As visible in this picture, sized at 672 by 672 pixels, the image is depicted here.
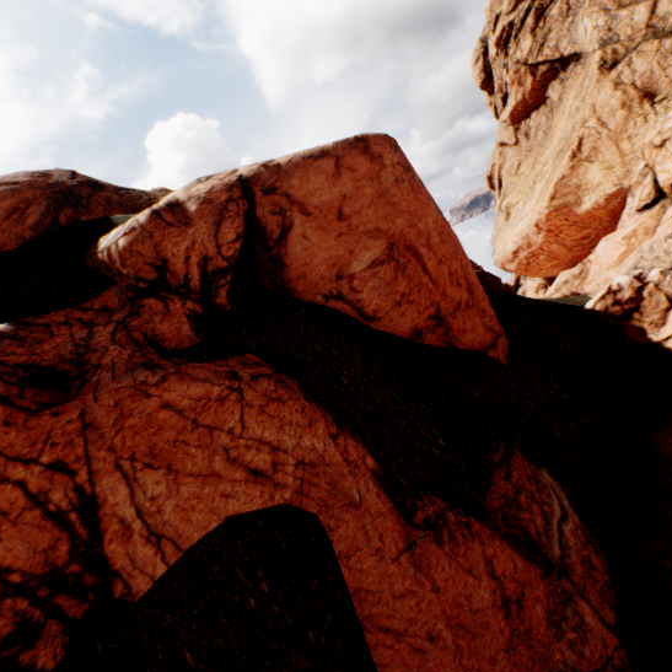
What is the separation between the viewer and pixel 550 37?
28.1 metres

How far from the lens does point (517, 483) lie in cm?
579

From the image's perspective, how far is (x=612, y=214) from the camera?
24672 millimetres

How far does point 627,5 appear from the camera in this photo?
23.9 meters

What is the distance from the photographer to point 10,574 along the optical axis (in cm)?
364

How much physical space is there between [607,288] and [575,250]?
70.2 ft

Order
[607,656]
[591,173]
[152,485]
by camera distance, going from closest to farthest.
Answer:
[152,485]
[607,656]
[591,173]

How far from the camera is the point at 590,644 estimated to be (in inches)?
188

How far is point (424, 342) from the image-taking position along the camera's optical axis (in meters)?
7.00

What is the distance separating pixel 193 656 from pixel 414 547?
2.61 meters

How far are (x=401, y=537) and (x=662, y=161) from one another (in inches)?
915

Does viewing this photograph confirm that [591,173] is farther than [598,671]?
Yes

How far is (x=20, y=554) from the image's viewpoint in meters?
3.75

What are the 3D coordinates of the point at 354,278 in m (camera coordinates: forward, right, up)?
(6.67, 0.32, 0.99)

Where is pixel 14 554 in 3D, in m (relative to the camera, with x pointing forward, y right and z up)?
(3.72, -2.98, -2.02)

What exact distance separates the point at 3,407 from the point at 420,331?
578 cm

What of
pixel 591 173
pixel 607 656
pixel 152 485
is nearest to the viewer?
pixel 152 485

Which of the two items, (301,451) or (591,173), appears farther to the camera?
(591,173)

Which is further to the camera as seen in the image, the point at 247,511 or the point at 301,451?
the point at 301,451

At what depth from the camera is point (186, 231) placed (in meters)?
6.14

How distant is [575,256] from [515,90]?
47.4 ft

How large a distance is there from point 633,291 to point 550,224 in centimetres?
2022

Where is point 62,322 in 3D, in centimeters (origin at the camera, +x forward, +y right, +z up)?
(549, -376, 19)
